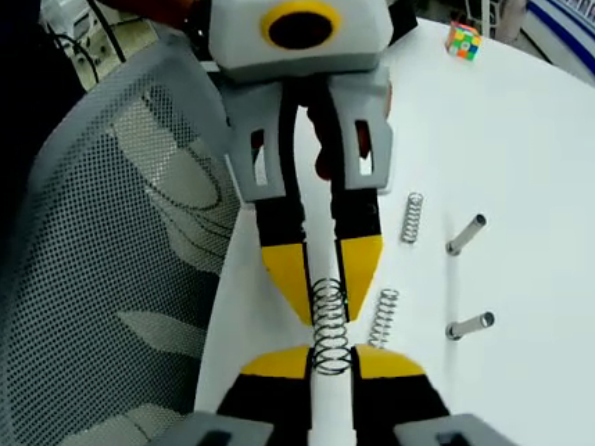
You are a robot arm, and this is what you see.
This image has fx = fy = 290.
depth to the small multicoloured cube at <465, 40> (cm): 40.9
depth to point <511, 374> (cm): 19.0
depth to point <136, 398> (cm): 19.0
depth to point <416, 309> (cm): 23.1
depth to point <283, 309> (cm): 23.8
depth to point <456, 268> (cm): 24.6
